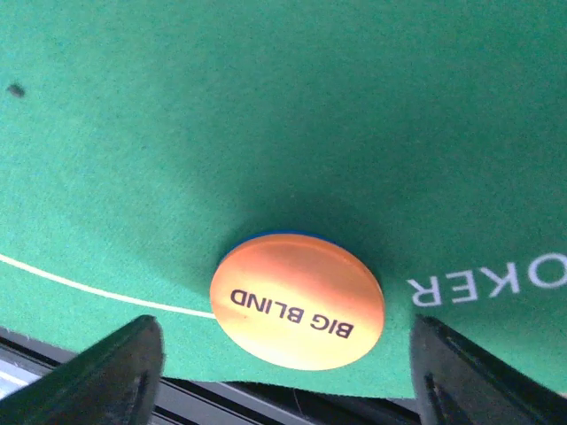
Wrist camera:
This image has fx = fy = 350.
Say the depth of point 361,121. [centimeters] 7 cm
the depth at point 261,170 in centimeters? 8 cm
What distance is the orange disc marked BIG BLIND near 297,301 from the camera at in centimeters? 9 cm
